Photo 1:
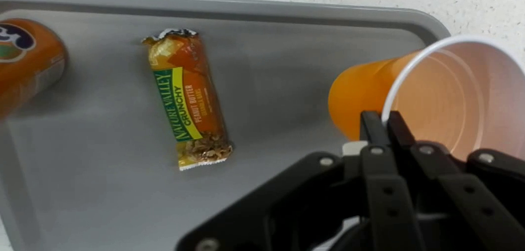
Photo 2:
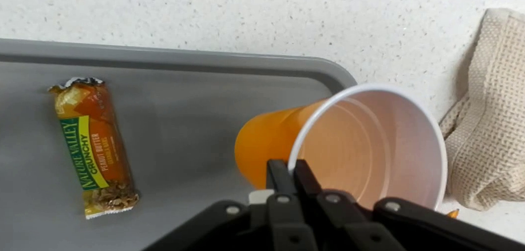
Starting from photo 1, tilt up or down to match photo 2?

up

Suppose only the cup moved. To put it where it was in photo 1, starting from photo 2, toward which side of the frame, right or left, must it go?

right

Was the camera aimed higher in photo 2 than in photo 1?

yes

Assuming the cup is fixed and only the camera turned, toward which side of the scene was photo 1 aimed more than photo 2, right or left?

left

